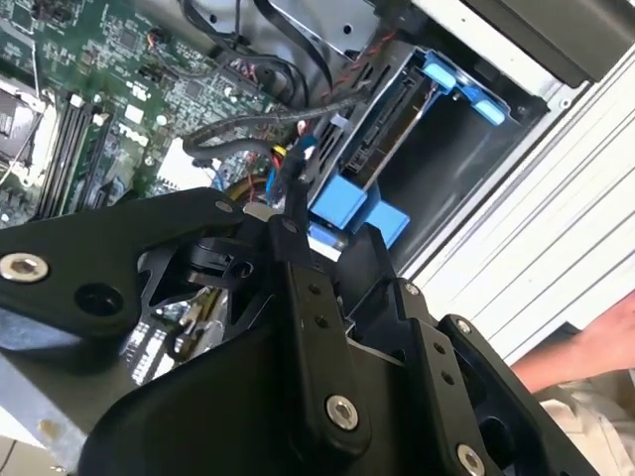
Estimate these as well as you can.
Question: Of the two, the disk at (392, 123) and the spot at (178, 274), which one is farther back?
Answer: I'd go with the disk at (392, 123).

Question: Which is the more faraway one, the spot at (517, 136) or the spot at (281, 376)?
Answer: The farther one is the spot at (517, 136).

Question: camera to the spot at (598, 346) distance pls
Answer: Estimated at 59.5 centimetres.

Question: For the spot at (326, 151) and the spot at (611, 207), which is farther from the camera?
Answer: The spot at (611, 207) is deeper.

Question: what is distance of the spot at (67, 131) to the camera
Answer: Looks like 33.1 centimetres.

